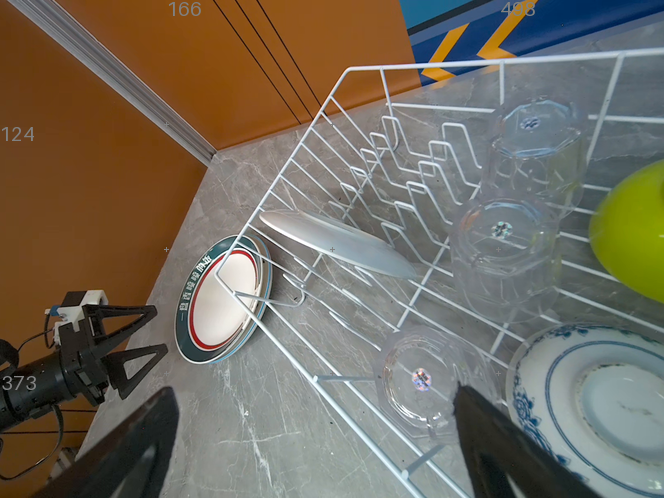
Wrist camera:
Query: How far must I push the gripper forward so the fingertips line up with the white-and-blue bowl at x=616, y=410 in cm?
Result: 4.0
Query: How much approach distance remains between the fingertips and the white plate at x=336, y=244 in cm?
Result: 13.8
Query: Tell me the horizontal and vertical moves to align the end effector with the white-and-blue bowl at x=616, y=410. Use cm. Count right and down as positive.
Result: (17.6, 6.7)
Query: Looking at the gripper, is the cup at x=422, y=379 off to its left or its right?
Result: right
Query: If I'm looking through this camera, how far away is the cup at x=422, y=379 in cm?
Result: 19.1
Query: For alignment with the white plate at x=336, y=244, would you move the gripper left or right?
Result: right
